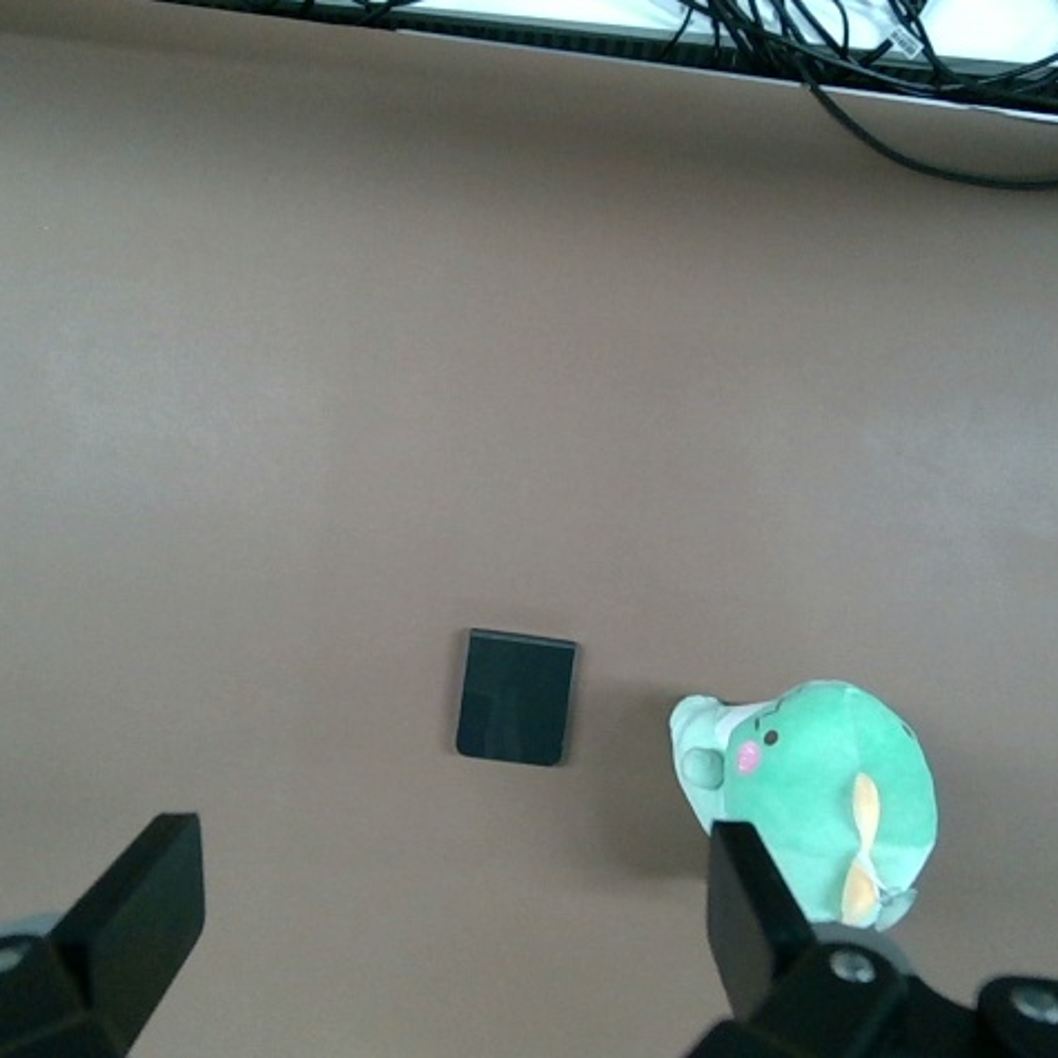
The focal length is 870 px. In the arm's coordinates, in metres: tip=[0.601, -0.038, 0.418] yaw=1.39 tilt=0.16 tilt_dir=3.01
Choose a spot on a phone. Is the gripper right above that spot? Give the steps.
Phone: at (517, 696)
Spot straight below the gripper: (504, 642)
Error right in the image ≈ 0.010 m
Error up in the image ≈ -0.036 m
Image right, in the arm's axes = (cos(yaw), sin(yaw)) = (cos(1.39), sin(1.39)) = (0.180, 0.984)
Image up, in the arm's axes = (-sin(yaw), cos(yaw)) = (-0.984, 0.180)
Move = error right × image right + error up × image up = 0.010 × (0.180, 0.984) + (-0.036) × (-0.984, 0.180) = (0.037, 0.003) m
Target = tip + move = (0.601, -0.038) + (0.037, 0.003) = (0.638, -0.035) m
Length of the move = √(0.037² + 0.003²) = 0.037 m
Lined up (within 0.02 m)? 0.037 ≥ 0.02, so no
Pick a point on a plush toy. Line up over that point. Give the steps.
Plush toy: at (818, 767)
Spot straight below the gripper: (504, 642)
Error right in the image ≈ 0.154 m
Error up in the image ≈ -0.048 m
Image right, in the arm's axes = (cos(yaw), sin(yaw)) = (cos(1.39), sin(1.39)) = (0.180, 0.984)
Image up, in the arm's axes = (-sin(yaw), cos(yaw)) = (-0.984, 0.180)
Move = error right × image right + error up × image up = 0.154 × (0.180, 0.984) + (-0.048) × (-0.984, 0.180) = (0.075, 0.143) m
Target = tip + move = (0.601, -0.038) + (0.075, 0.143) = (0.676, 0.105) m
Length of the move = √(0.075² + 0.143²) = 0.161 m
Lined up to begin with (within 0.02 m)? 0.161 ≥ 0.02, so no
